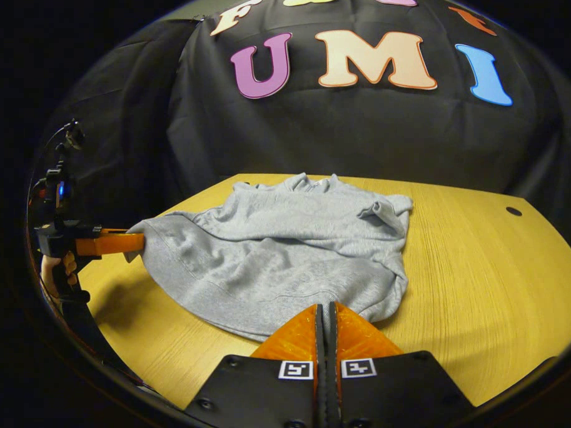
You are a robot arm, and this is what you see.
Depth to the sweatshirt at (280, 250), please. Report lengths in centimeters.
approximately 30.0 cm
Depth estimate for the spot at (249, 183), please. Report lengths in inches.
approximately 27.4 in
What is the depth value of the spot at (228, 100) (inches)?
approximately 26.3 in
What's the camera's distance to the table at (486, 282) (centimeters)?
approximately 14.9 cm
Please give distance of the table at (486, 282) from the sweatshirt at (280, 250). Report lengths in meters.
approximately 0.314 m
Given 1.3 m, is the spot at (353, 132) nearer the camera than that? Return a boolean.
true
